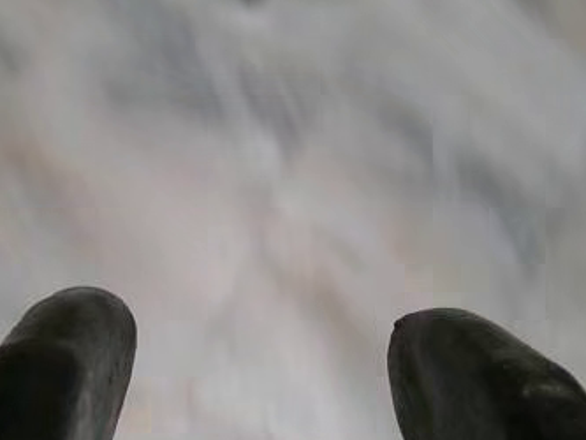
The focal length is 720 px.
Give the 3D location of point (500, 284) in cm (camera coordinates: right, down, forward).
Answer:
(22.0, 7.1, 78.7)

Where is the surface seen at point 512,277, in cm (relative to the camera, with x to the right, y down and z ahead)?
(23.5, 6.4, 79.5)

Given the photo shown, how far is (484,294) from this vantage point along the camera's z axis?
2.543 feet

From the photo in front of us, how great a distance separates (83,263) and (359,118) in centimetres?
32.3

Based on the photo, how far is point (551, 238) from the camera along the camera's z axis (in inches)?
32.42

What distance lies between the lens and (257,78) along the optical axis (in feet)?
2.40

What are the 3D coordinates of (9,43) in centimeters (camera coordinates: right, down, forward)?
(-27.7, -17.3, 68.2)

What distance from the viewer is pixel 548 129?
84.5cm

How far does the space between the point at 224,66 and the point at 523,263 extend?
0.39 meters

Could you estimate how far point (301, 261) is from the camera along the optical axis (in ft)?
2.30

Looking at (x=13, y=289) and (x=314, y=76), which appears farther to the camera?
(x=314, y=76)

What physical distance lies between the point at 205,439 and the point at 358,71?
412mm

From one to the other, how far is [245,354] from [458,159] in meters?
0.32

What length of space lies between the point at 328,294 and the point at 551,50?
0.40 meters

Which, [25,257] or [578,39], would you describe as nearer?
[25,257]

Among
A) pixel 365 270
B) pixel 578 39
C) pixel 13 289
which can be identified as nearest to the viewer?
pixel 13 289

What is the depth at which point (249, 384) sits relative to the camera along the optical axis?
26.13 inches

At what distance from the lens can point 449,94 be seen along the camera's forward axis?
2.669 feet

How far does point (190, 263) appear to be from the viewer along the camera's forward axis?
66.9 centimetres

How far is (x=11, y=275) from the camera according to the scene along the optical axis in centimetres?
62.1

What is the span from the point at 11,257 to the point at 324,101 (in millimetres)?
351

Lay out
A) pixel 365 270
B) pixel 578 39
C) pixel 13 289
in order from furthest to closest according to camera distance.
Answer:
pixel 578 39
pixel 365 270
pixel 13 289
